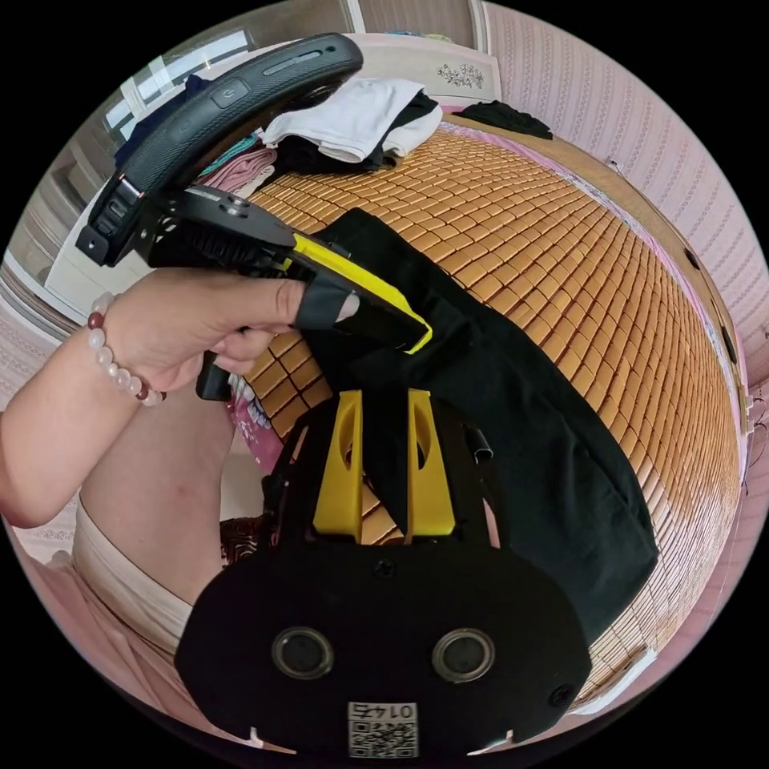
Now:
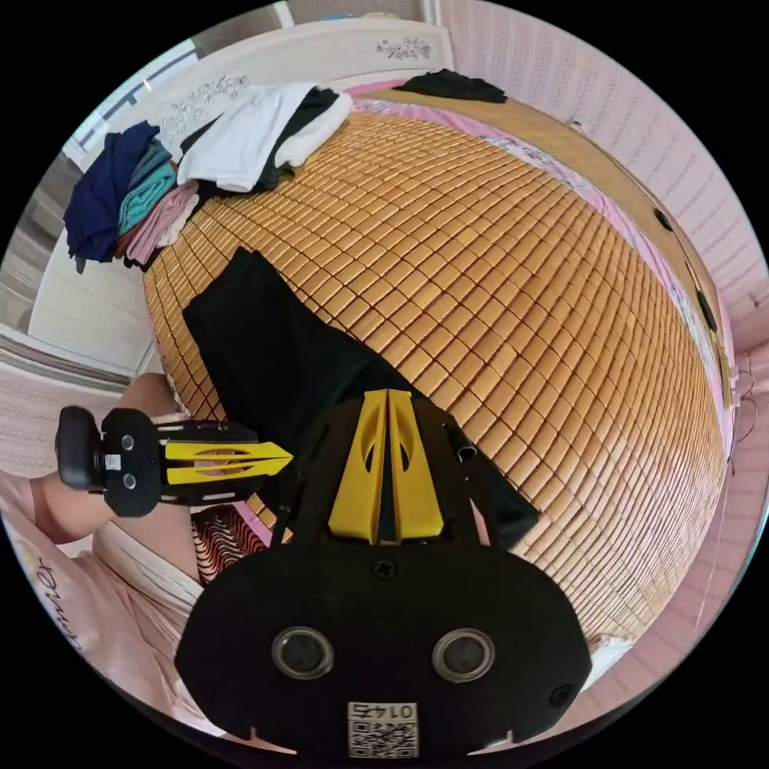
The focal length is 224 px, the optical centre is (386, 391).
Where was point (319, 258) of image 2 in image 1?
[451, 241]
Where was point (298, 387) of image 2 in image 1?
[457, 370]
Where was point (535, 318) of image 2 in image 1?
[632, 337]
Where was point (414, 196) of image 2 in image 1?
[524, 210]
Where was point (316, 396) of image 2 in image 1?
[481, 383]
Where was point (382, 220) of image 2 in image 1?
[504, 223]
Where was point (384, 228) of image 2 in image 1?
[508, 231]
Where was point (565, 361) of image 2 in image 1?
[654, 377]
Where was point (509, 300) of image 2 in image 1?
[616, 318]
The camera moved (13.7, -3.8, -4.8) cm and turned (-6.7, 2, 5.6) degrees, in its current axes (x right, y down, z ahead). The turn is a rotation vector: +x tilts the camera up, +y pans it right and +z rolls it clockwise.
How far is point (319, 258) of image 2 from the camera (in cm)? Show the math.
Same point in image 1: (451, 241)
Lens distortion: too large to triangulate
Estimated depth: about 25.0 cm
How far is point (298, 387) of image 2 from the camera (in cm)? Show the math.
Same point in image 1: (457, 370)
Lens distortion: small
Without the rotation = (457, 370) rotated by (6.7, -2, -5.6) degrees = (446, 337)
Parallax in x = 446 - 298 = 148 px
Pixels from centre = 446 - 386 = 60 px
Depth = (focal length * move right - pixels from centre * move ahead) / parallax = (224 * 13.7 - 60 * (-4.8)) / 148 = (3068.8 - (-288)) / 148 = 3356.8 / 148 = 22.7 cm
